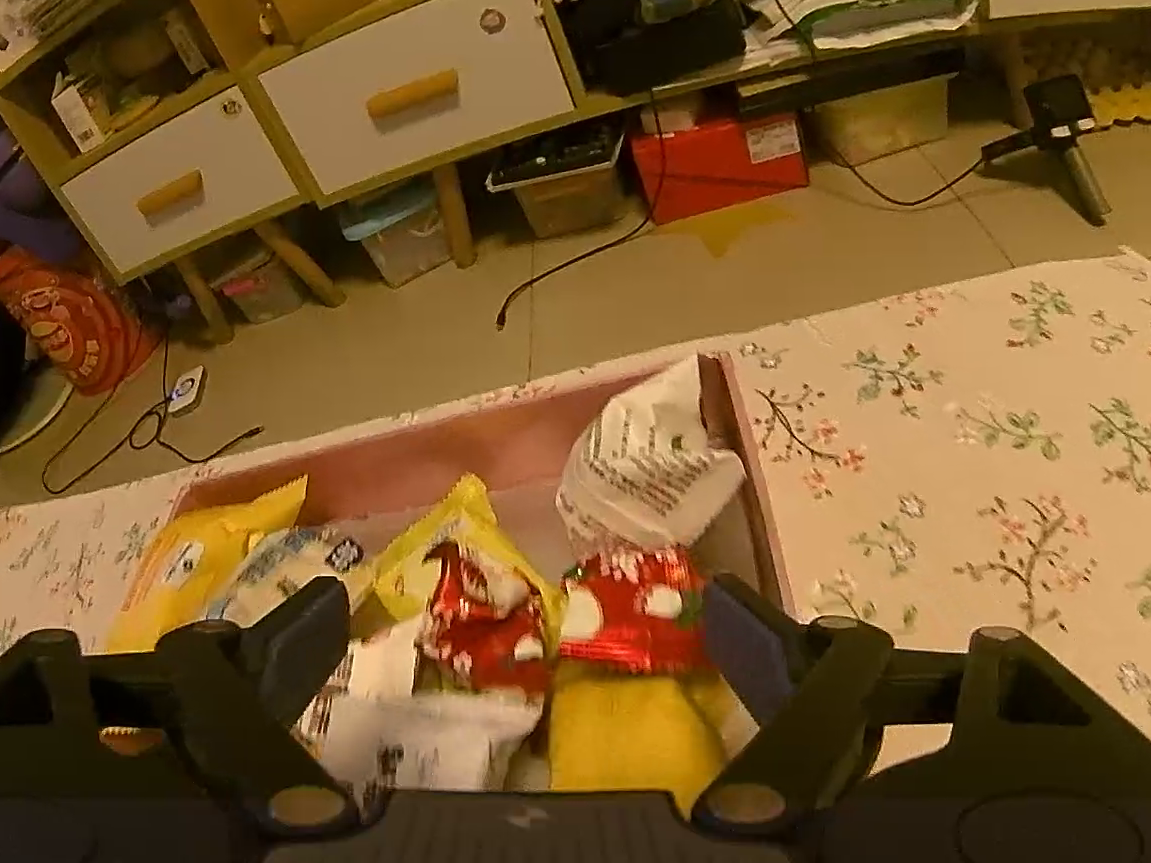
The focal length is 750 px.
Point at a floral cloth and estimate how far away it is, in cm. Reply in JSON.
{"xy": [1031, 496], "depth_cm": 22.4}
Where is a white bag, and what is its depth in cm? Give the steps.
Pixel: (651, 466)
Edges: (556, 509), (719, 440)
Span in pixels = sqrt((719 - 556)^2 + (509 - 440)^2) = 177 px
Actual span: about 5.7 cm
Distance from the camera = focal length * actual span / span in pixels = 750 * 5.7 / 177 = 24.2 cm
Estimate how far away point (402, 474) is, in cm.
31.2
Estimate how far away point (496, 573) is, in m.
0.21
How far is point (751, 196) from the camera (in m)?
0.95
